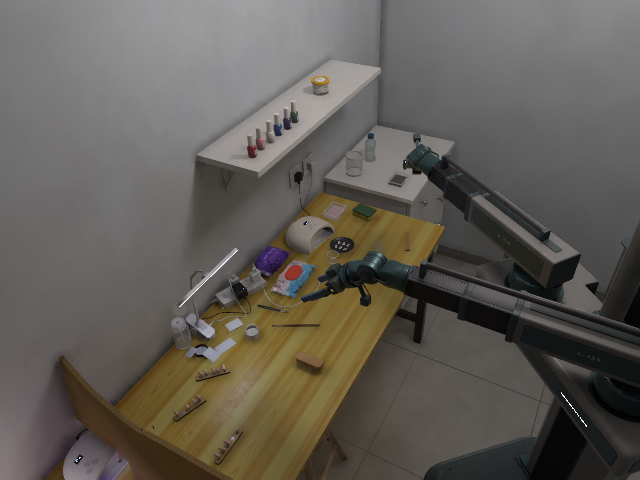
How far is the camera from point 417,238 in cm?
222.1

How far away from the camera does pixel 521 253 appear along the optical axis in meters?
1.327

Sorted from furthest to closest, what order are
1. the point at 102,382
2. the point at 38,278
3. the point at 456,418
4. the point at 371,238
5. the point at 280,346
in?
the point at 456,418 → the point at 371,238 → the point at 280,346 → the point at 102,382 → the point at 38,278

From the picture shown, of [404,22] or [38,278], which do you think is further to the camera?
[404,22]

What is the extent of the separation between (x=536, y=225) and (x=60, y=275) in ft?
3.950

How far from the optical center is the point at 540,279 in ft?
4.240

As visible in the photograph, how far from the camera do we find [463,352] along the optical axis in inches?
104.92

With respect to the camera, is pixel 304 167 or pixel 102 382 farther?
pixel 304 167

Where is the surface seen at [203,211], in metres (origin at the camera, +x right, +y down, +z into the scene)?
(-0.395, -0.097, 1.777)

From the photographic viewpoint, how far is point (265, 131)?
69.33 inches

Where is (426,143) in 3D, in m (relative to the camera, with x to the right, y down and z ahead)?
(0.555, -0.502, 2.729)

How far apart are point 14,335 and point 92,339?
0.252 metres

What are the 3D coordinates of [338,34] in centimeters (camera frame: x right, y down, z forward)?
(8.0, -88.6, 226.1)

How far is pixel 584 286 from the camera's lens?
1.384m

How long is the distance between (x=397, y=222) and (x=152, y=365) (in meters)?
1.170

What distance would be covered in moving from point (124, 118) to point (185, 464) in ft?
2.841

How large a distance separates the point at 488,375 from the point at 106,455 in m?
1.798

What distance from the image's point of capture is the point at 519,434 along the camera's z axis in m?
2.306

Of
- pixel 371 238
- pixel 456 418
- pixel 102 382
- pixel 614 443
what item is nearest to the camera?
pixel 614 443

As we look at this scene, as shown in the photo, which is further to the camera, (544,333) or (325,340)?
(325,340)

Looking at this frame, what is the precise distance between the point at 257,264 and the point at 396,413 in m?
0.978

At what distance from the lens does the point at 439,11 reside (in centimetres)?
243.7

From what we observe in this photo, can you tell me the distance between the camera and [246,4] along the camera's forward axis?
65.70 inches
